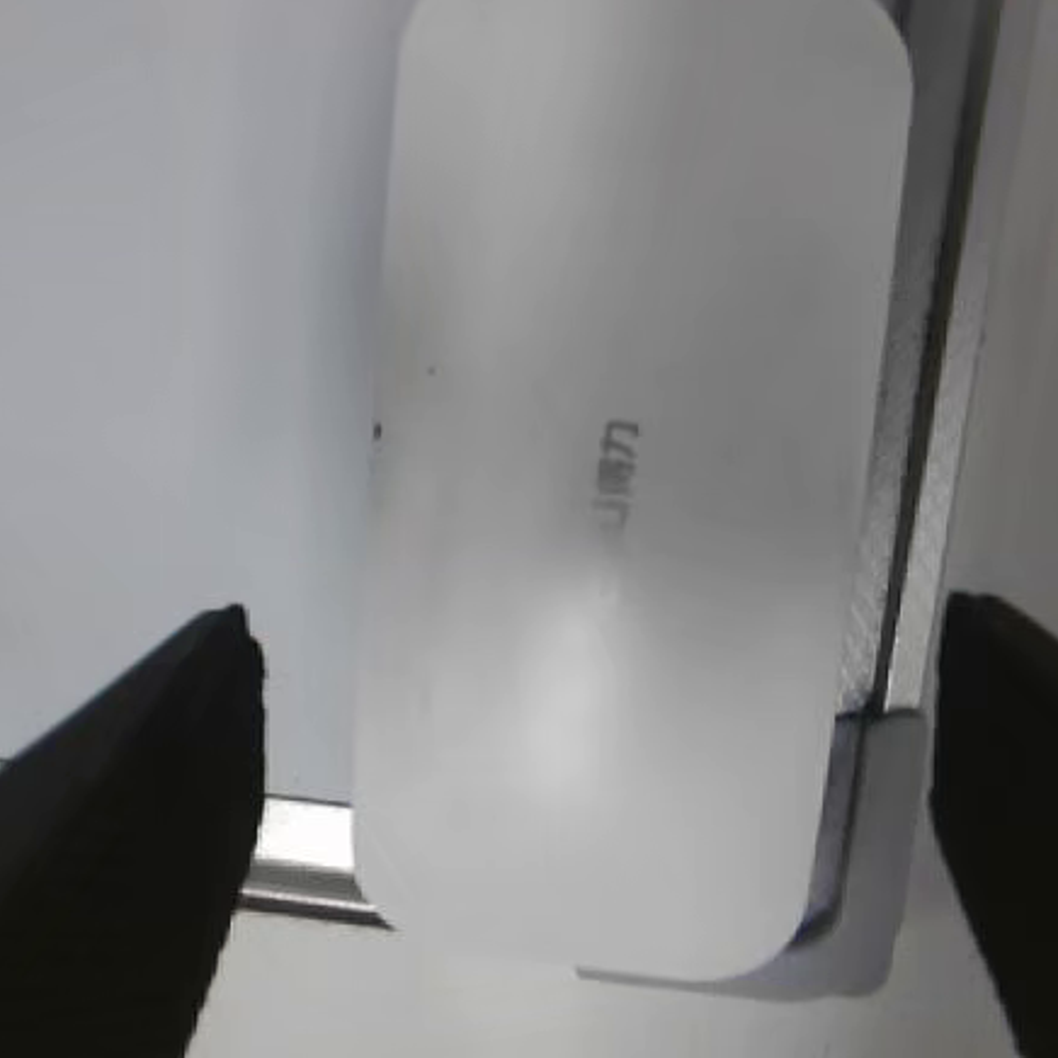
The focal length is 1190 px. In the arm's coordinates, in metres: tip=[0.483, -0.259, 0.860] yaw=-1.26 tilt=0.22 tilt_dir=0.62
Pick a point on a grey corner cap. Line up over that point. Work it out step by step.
Grey corner cap: pixel (879, 865)
Going straight down, the gripper lands at: (606, 566)
Offset right in the image ≈ 0.041 m
Offset up in the image ≈ -0.052 m
Image right, in the arm's axes = (cos(yaw), sin(yaw)) = (cos(-1.26), sin(-1.26)) = (0.306, -0.952)
Image up, in the arm's axes = (-sin(yaw), cos(yaw)) = (0.952, 0.306)
Move = offset right · image right + offset up · image up = 0.041 · (0.306, -0.952) + (-0.052) · (0.952, 0.306) = (-0.037, -0.055) m
Goal = tip + move = (0.483, -0.259) + (-0.037, -0.055) = (0.446, -0.314) m
Distance to move = √((-0.037)² + (-0.055)²) = 0.066 m
Lined up already (within 0.02 m)? 0.066 ≥ 0.02, so no
